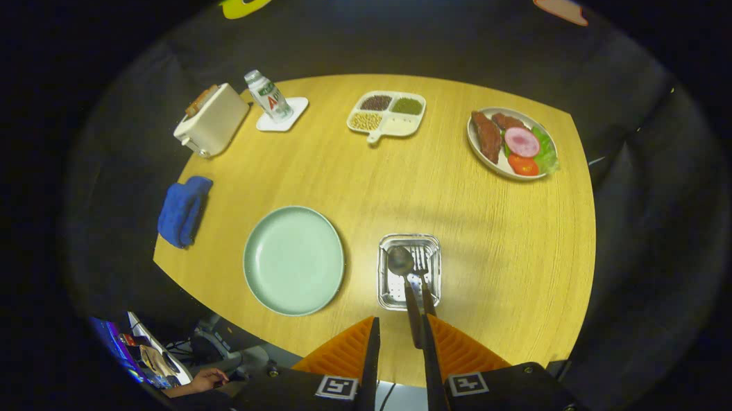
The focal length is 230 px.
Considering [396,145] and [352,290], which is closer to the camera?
[352,290]

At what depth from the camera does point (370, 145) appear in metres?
0.442

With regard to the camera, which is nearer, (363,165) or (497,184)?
(497,184)

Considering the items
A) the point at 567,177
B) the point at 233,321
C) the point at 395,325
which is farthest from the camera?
the point at 233,321

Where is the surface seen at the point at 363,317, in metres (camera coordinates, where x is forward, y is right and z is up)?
(0.313, -0.008, -0.199)

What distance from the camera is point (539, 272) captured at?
0.273 meters

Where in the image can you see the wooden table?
(499, 250)

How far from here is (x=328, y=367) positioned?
0.075 metres

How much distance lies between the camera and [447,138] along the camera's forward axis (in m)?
0.413

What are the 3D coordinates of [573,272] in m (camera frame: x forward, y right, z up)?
(0.252, 0.355, -0.120)

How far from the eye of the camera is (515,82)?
1.339 feet

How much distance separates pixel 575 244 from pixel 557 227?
0.179 ft

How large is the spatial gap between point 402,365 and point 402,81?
71.6cm

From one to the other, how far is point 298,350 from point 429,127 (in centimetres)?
54.9

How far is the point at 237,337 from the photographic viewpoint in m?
0.790

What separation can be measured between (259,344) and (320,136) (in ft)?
4.221

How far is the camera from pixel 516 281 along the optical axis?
0.278m

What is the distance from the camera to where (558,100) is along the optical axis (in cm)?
37.9

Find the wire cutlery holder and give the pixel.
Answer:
(409, 271)
